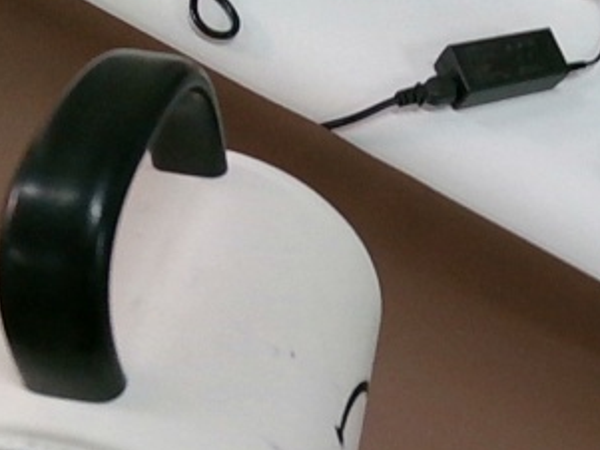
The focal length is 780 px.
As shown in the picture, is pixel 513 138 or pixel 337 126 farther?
pixel 513 138

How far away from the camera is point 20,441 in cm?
11.6

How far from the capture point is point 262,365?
139mm

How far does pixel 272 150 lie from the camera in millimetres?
556

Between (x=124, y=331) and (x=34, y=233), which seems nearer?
(x=34, y=233)

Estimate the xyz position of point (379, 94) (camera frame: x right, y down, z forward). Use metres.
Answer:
(0.064, -0.103, 0.616)

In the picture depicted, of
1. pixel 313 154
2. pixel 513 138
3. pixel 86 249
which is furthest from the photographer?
pixel 513 138

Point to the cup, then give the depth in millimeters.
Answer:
(134, 415), 123 millimeters

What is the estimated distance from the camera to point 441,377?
526mm

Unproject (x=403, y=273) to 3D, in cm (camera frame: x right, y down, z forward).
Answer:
(7.5, 3.5, 54.8)

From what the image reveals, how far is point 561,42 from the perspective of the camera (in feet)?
2.263

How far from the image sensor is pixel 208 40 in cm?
59.2

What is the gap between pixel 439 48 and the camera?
2.127ft

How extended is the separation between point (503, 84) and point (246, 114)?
8.38 inches

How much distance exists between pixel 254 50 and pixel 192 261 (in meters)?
0.476

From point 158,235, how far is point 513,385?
443mm

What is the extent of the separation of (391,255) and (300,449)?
42.2 cm

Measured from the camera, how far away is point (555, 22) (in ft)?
2.290
